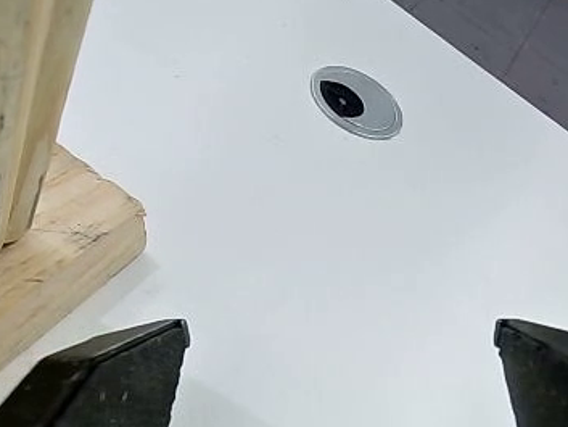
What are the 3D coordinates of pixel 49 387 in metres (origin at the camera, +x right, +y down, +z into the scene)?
(-0.031, 0.023, 0.066)

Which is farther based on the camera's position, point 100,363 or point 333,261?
point 333,261

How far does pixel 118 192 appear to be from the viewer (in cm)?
18.4

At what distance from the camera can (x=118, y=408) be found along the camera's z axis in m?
0.074

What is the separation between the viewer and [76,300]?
176 millimetres

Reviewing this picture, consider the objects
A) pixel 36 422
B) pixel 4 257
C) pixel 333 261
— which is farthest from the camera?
pixel 333 261

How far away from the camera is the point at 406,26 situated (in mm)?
395

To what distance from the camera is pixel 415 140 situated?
0.311 metres

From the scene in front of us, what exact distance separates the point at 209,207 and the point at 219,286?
0.138ft

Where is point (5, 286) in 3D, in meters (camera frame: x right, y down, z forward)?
(-0.076, 0.021, 0.145)

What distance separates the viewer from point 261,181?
25.0cm

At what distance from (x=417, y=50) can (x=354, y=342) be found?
25.5 centimetres

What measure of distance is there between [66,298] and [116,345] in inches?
4.03

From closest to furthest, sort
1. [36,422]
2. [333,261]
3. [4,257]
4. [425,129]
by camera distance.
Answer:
[36,422] → [4,257] → [333,261] → [425,129]

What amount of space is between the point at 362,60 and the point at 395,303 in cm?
18.9

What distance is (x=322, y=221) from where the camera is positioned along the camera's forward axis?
24.5 centimetres

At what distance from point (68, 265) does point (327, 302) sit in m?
0.102

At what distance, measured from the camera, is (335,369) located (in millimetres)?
191

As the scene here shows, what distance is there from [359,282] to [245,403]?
3.22 inches

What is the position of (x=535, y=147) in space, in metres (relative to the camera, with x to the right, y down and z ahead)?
(0.179, -0.048, 0.344)

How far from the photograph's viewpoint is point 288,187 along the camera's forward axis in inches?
9.97

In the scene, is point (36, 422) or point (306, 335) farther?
point (306, 335)
